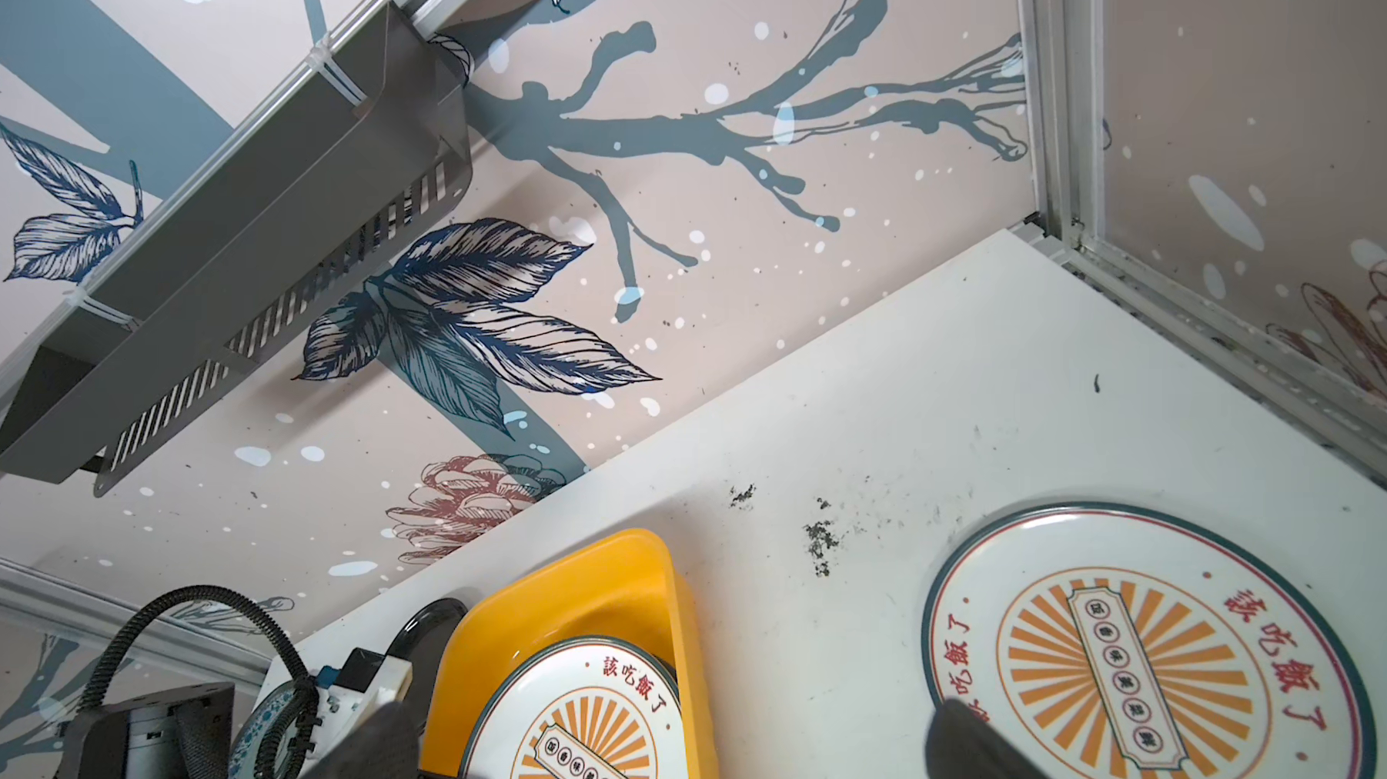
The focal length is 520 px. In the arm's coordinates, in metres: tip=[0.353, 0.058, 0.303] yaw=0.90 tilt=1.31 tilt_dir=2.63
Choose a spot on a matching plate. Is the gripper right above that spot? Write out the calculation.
Matching plate: pixel (1144, 685)
Going straight down, the gripper lands: below the image
Error right in the image ~ 0.121 m
Error up in the image ~ 0.079 m
Image right, in the arm's axes = (cos(yaw), sin(yaw)) = (cos(0.90), sin(0.90)) = (0.622, 0.783)
Image up, in the arm's axes = (-sin(yaw), cos(yaw)) = (-0.783, 0.622)
Move = error right * image right + error up * image up = 0.121 * (0.622, 0.783) + 0.079 * (-0.783, 0.622) = (0.013, 0.144) m
Goal = tip + move = (0.353, 0.058) + (0.013, 0.144) = (0.366, 0.202) m
Length of the move = sqrt(0.013**2 + 0.144**2) = 0.145 m
Lined up (within 0.02 m)? 0.145 >= 0.02, so no
